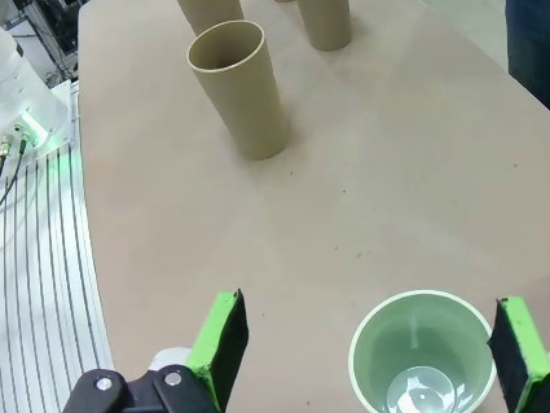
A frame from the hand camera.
- distance the brown cup @ (251, 86) and the green cup @ (421, 364)
Answer in inches. Return JSON.
- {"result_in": 12.6}
- The brown cup @ (251, 86): how wide (inches)? Return JSON.
- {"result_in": 2.9}
- How long is the brown cup @ (251, 86) physically (inches)? Return JSON.
- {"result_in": 6.8}
